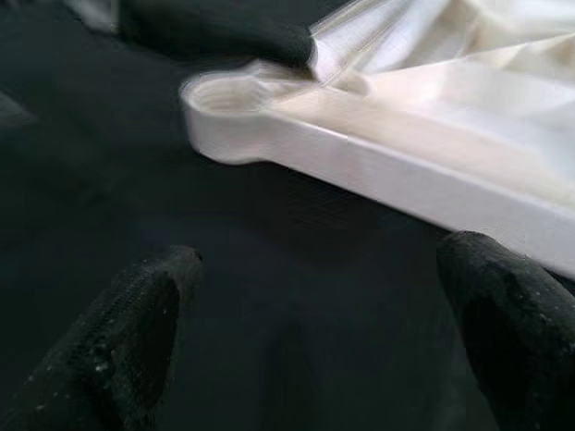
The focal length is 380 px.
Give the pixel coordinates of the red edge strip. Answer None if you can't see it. None
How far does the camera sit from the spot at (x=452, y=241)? Approximately 94 mm
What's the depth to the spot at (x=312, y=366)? Approximately 157 mm
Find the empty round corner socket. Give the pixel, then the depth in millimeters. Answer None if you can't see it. (x=225, y=95), 244 mm
